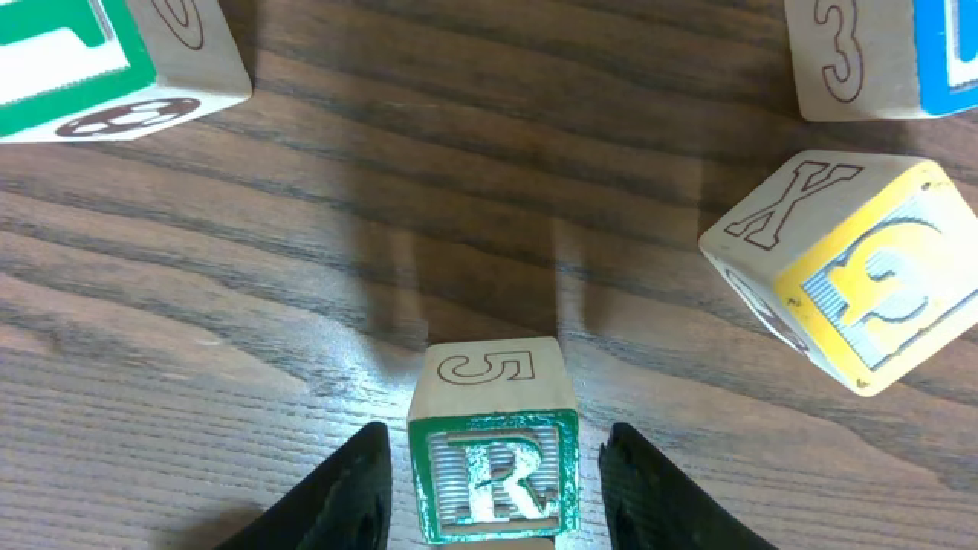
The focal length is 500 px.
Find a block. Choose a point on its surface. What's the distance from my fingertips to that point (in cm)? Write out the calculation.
Where the fingertips would meet: at (487, 451), depth: about 9.5 cm
Block: at (841, 249), depth: about 7.7 cm
Forward = object depth - fingertip depth = 7.7 - 9.5 = -1.8 cm
Right of the fingertips: about 5.6 cm
Down from the fingertips: about -3.8 cm
Distance = sqrt(forward^2 + right^2 + down^2) = sqrt((-1.8)^2 + 5.6^2 + (-3.8)^2) = 7.0 cm
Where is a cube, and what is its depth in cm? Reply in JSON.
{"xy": [119, 67], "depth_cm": 6.9}
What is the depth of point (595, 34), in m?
0.10
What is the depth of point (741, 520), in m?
0.13
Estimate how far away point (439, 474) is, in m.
0.09
